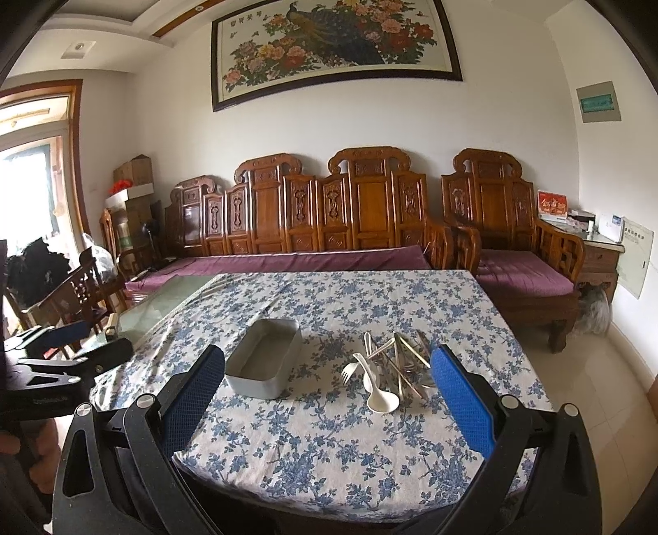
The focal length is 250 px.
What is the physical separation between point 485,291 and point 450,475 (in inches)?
34.66

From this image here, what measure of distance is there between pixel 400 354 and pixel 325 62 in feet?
5.817

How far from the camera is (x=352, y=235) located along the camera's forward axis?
61.98 inches

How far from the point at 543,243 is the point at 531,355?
77.1cm

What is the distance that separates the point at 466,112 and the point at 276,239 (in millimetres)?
1573

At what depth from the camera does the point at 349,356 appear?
542mm

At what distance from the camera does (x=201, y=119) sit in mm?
1566

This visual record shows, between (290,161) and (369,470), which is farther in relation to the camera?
(290,161)

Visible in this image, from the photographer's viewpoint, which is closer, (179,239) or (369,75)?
(369,75)

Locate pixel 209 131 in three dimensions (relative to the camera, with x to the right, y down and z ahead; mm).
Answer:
(-928, -1148, 1596)

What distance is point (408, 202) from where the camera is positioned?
1461 millimetres

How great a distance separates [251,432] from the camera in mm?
369

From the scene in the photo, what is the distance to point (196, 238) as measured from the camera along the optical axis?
1.852 meters

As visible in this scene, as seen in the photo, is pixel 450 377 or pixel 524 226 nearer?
pixel 450 377

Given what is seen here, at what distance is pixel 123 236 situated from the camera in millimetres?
1621

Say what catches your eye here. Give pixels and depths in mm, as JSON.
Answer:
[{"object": "grey metal tin", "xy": [265, 358], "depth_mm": 557}, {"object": "blue-flowered tablecloth", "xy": [329, 436], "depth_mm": 358}, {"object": "white spoon", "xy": [381, 395], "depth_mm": 422}, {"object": "white fork", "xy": [350, 373], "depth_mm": 466}]

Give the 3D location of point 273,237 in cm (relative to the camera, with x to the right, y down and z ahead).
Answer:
(-37.1, -27.8, 169.4)

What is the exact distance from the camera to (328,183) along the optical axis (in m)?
1.555
